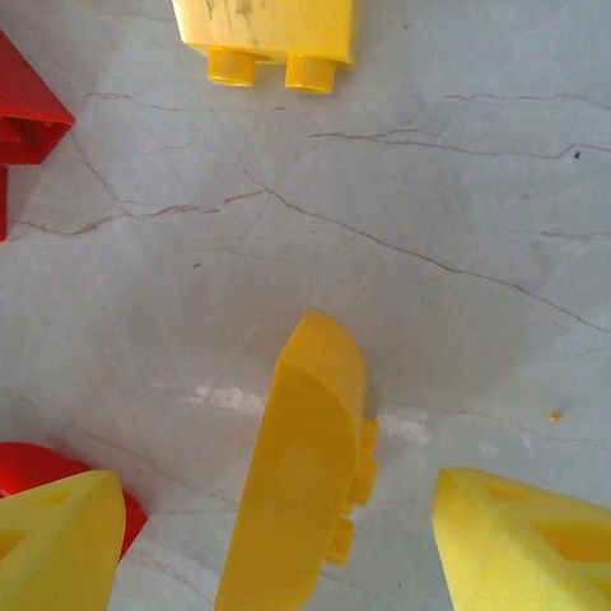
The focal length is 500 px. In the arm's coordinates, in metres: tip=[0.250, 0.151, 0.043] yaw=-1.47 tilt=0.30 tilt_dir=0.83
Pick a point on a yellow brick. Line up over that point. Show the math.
Yellow brick: pixel (301, 446)
Spot straight below the gripper: (279, 488)
Error right in the image ≈ 0.004 m
Error up in the image ≈ 0.010 m
Image right, in the arm's axes = (cos(yaw), sin(yaw)) = (cos(-1.47), sin(-1.47)) = (0.101, -0.995)
Image up, in the arm's axes = (-sin(yaw), cos(yaw)) = (0.995, 0.101)
Move = error right × image right + error up × image up = 0.004 × (0.101, -0.995) + 0.010 × (0.995, 0.101) = (0.010, -0.003) m
Goal = tip + move = (0.250, 0.151) + (0.010, -0.003) = (0.260, 0.148) m
Distance to move = √(0.010² + (-0.003)²) = 0.010 m
Lined up before moving (within 0.02 m)? 0.010 < 0.02, so yes
